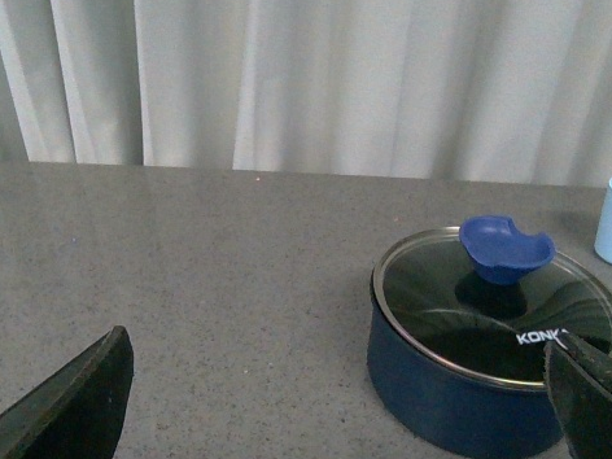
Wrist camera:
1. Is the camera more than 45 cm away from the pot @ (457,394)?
no
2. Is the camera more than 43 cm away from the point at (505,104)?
yes
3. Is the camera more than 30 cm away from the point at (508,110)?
yes
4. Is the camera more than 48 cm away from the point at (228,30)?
yes
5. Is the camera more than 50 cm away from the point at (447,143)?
yes
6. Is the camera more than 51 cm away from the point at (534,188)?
yes
